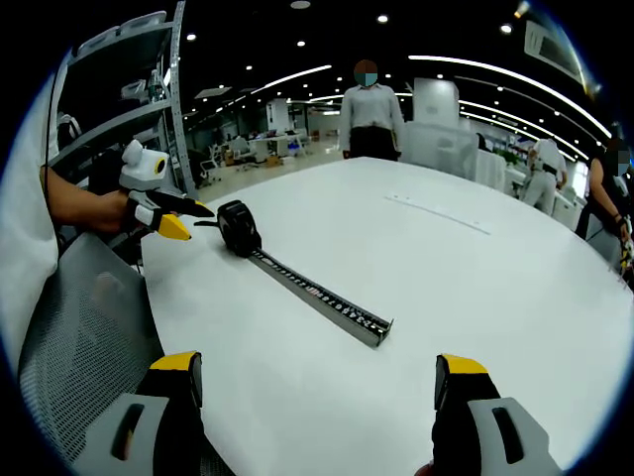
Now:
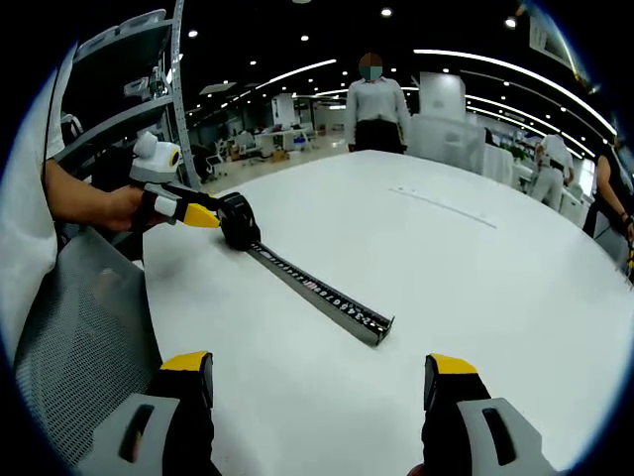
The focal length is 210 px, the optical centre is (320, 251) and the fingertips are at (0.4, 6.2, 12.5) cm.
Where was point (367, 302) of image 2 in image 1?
[366, 306]
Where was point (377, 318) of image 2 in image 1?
[377, 320]
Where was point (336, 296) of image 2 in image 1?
[337, 300]
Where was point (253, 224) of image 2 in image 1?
[254, 232]
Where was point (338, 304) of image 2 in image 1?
[340, 309]
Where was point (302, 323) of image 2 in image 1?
[303, 327]
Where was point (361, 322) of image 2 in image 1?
[362, 325]
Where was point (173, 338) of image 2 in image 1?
[177, 342]
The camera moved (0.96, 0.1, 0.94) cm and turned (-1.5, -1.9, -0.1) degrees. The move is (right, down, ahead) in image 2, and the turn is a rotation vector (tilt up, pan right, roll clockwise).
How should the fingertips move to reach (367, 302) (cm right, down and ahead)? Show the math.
Match in image 1: (366, 306)
Lens distortion: small
Without the rotation = (366, 306) rotated by (1.5, 1.9, 0.1) degrees = (373, 301)
Disparity in x = 373 − 367 = 6 px, too small to triangulate
Depth by eye ≈ 22.1 cm
Right of the camera ≈ 5.1 cm
Down from the camera ≈ 5.6 cm
From the fingertips = (right, down, depth) − fingertips = (5.1, 5.6, 22.1) − (0.4, 6.2, 12.5) = (4.7, -0.6, 9.6) cm
Would closing now pinch that exact spot? no
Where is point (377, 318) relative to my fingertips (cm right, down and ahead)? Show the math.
Match in image 1: (377, 320)
Lens distortion: small
Without the rotation = (377, 320) rotated by (1.5, 1.9, 0.1) degrees = (384, 315)
Disparity in x = 384 − 377 = 7 px, too small to triangulate
Depth by eye ≈ 19.2 cm
Right of the camera ≈ 5.5 cm
Down from the camera ≈ 6.5 cm
From the fingertips = (right, down, depth) − fingertips = (5.5, 6.5, 19.2) − (0.4, 6.2, 12.5) = (5.1, 0.3, 6.7) cm
Would closing now pinch that exact spot? no
